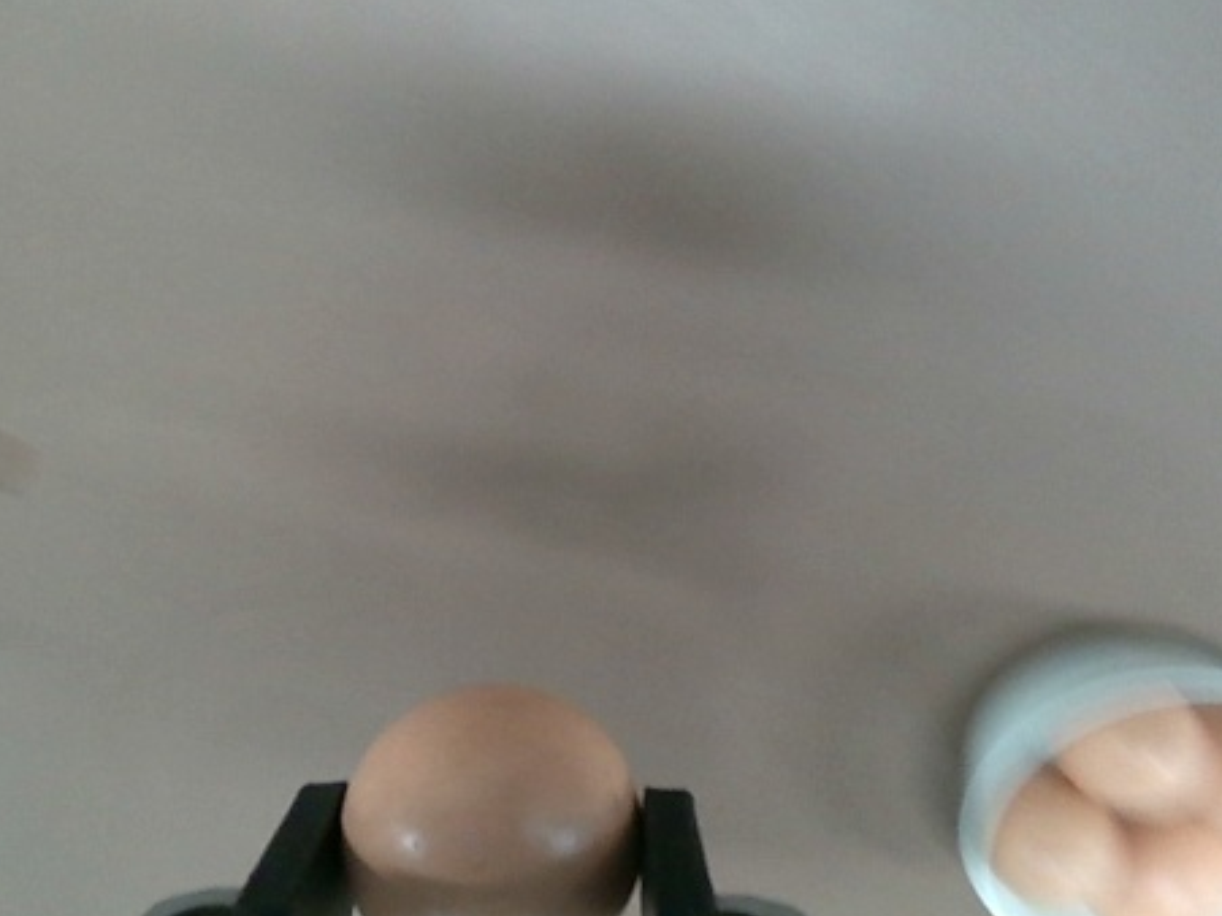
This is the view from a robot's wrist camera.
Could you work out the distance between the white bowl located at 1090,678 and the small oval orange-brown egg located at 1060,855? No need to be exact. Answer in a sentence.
The white bowl located at 1090,678 and the small oval orange-brown egg located at 1060,855 are 6 cm apart.
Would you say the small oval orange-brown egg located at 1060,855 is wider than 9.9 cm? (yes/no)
No
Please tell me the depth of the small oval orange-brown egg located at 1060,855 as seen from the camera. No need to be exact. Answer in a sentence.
The distance from the camera to the small oval orange-brown egg located at 1060,855 is 33 cm.
